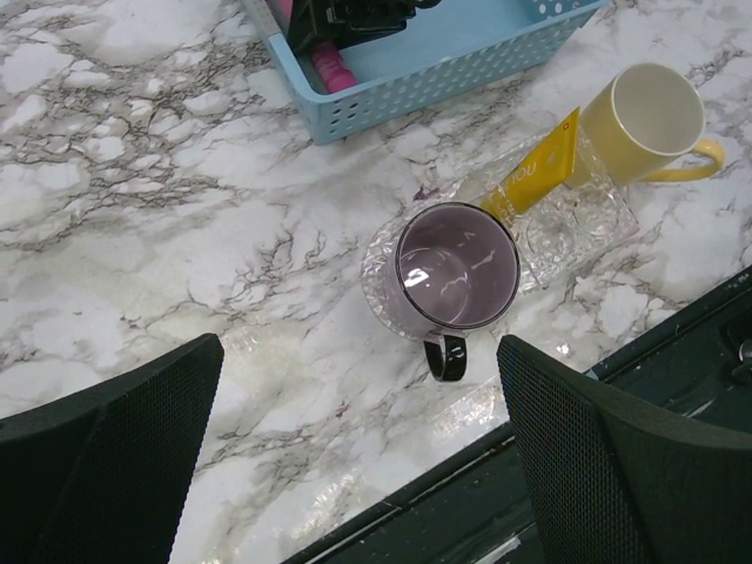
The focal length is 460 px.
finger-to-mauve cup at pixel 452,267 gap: 26 cm
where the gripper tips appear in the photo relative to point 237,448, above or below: above
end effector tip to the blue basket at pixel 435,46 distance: 40 cm
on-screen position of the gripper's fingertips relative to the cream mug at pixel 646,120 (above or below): below
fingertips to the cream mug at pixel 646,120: 38 cm
